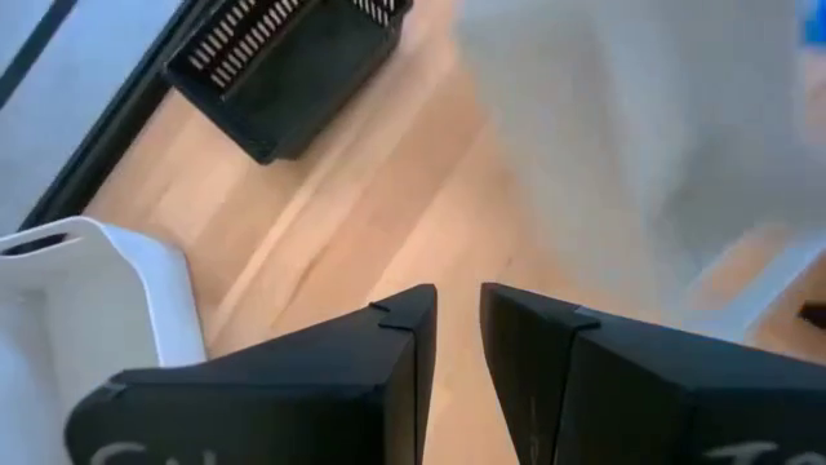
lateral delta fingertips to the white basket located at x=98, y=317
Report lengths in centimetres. left by 25.6 centimetres
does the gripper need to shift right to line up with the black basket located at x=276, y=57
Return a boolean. false
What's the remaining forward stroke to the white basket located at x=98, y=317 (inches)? 7.1 inches
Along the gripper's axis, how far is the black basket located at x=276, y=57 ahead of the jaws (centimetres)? 27.9 centimetres
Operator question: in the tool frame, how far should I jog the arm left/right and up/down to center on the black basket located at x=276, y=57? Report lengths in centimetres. left by 12.7 centimetres / up by 7.8 centimetres
